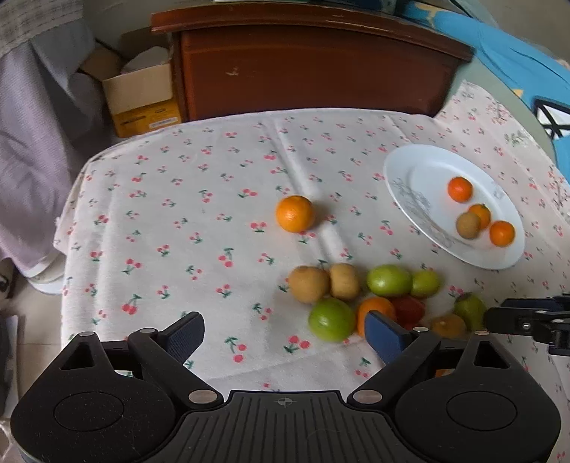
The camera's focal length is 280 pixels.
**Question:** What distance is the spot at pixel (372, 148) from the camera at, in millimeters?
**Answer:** Approx. 350 millimeters

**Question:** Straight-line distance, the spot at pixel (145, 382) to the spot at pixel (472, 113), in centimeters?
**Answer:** Approx. 53.3 centimeters

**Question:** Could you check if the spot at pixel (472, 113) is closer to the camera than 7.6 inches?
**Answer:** Nope

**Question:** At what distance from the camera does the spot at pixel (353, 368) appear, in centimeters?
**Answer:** Approx. 17.5 centimeters

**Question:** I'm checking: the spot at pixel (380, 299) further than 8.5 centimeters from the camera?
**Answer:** Yep

